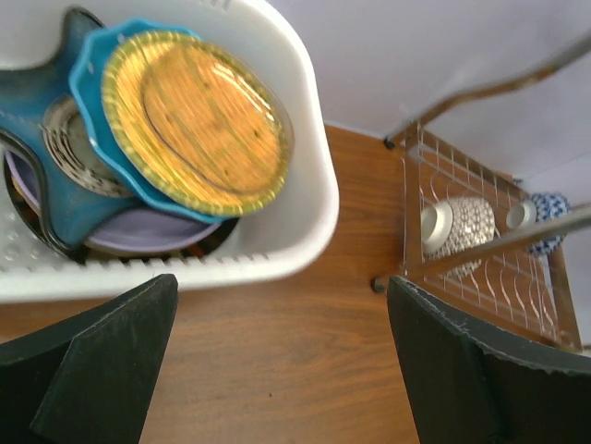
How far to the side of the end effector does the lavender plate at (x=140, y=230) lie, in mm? 125mm to the left, roughly.
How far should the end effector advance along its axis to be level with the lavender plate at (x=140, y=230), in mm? 117mm.
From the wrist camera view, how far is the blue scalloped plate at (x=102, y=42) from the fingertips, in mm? Distance is 265mm.
